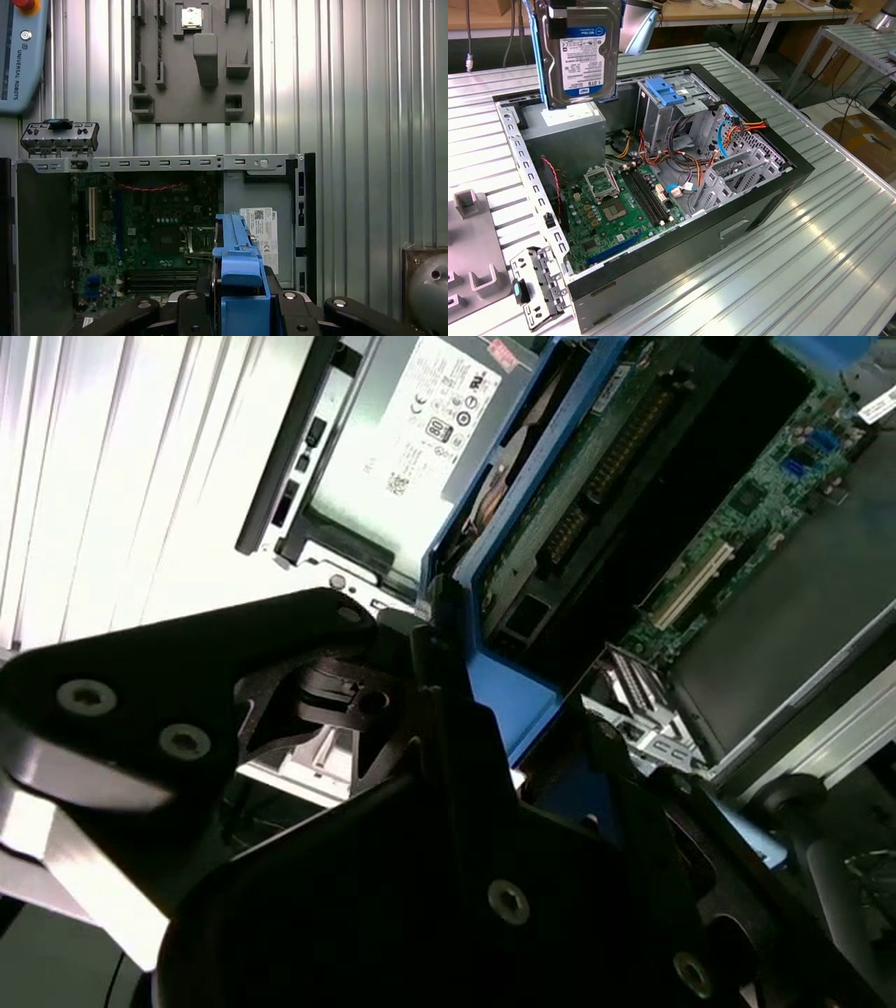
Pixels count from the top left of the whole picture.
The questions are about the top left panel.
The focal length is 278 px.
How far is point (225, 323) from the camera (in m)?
0.110
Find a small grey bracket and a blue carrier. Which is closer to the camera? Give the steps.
Small grey bracket: at (59, 137), depth ≈ 34.0 cm
Blue carrier: at (242, 282), depth ≈ 11.5 cm
Comparison: 11.5 < 34.0
Closer: blue carrier
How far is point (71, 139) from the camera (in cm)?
34.0
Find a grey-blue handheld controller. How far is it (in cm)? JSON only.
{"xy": [22, 57], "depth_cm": 43.9}
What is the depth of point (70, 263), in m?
0.455
